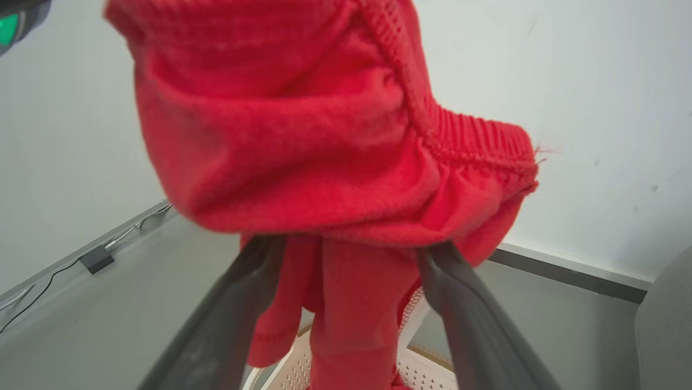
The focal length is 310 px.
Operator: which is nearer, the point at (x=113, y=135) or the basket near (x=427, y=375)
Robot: Going with the basket near (x=427, y=375).
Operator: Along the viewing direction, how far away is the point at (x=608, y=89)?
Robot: Its depth is about 42.9 centimetres.
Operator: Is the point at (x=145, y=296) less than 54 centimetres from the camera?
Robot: No
